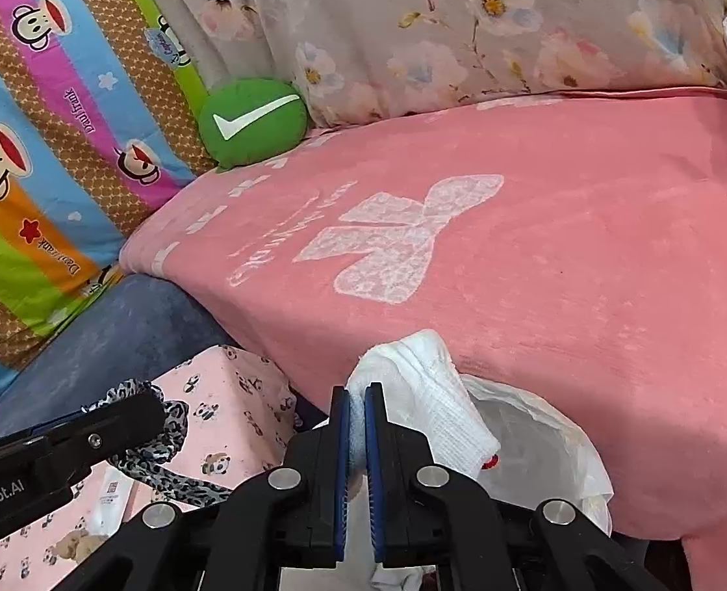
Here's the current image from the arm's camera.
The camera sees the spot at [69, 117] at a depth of 0.793 meters.
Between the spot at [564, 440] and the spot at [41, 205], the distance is 1.177 meters.
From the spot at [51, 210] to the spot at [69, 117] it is 0.260 meters.
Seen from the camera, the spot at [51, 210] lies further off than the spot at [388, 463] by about 0.730 meters.
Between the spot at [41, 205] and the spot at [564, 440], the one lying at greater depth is the spot at [41, 205].
